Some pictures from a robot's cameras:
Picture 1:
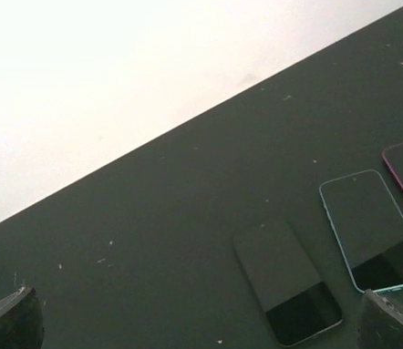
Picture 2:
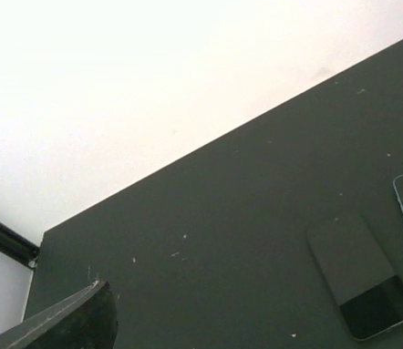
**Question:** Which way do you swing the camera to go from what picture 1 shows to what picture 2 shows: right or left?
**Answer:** left

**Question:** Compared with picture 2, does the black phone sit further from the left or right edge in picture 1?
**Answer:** right

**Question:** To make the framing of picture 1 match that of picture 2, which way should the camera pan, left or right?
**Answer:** left

